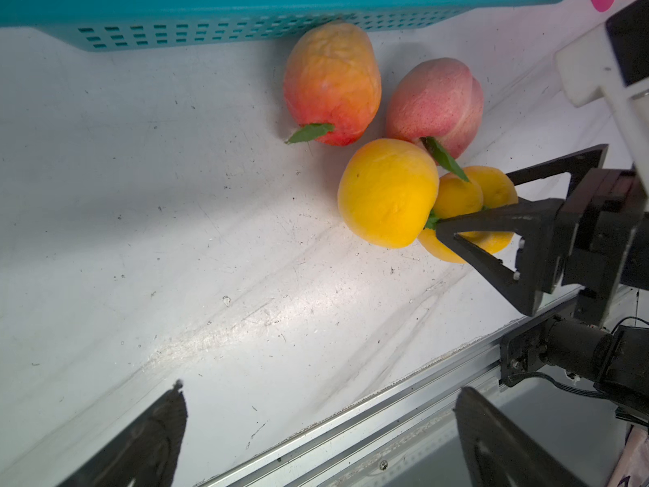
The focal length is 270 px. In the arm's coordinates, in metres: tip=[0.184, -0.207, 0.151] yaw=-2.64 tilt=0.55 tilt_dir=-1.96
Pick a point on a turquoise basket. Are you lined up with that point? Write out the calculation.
Turquoise basket: at (121, 34)
Spot straight below the gripper: (238, 291)
Gap right in the image ≈ -0.061 m
Gap up in the image ≈ 0.145 m
Image right, in the arm's axes = (cos(yaw), sin(yaw)) = (cos(-2.64), sin(-2.64)) = (-0.877, -0.481)
Image up, in the arm's axes = (-sin(yaw), cos(yaw)) = (0.481, -0.877)
Move = gap right · image right + gap up · image up = -0.061 · (-0.877, -0.481) + 0.145 · (0.481, -0.877) = (0.123, -0.098) m
Target = tip + move = (0.184, -0.207) + (0.123, -0.098) = (0.307, -0.305) m
Length of the move = √(0.123² + (-0.098)²) = 0.157 m
Lined up (within 0.02 m)? 0.157 ≥ 0.02, so no
